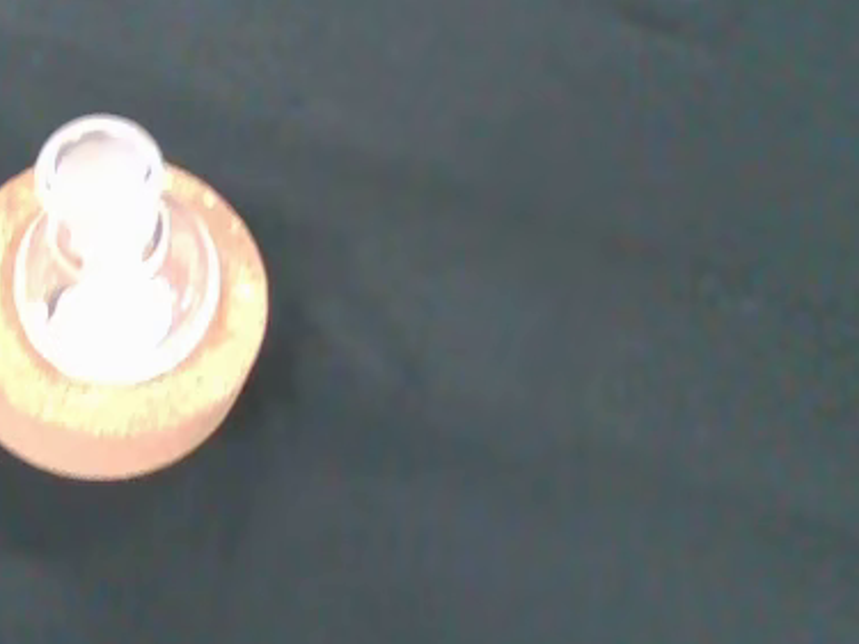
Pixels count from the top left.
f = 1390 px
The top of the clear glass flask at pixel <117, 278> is 9 centimetres above the work surface.
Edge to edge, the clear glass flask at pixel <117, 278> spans 5 centimetres.
